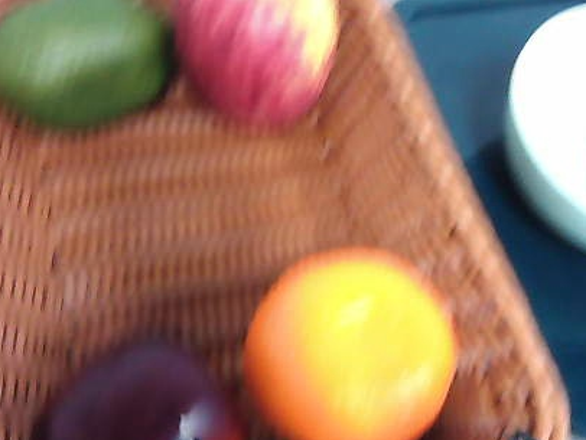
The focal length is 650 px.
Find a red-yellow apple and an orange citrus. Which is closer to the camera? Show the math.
Red-yellow apple: at (256, 10), depth ≈ 26.2 cm
Orange citrus: at (351, 338), depth ≈ 22.0 cm
Depths: 22.0 < 26.2
Answer: orange citrus
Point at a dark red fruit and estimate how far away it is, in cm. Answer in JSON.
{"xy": [117, 414], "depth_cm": 19.7}
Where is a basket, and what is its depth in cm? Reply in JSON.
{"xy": [70, 247], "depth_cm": 27.9}
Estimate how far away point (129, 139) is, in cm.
30.7
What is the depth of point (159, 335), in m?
0.270
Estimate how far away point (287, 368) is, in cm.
22.0
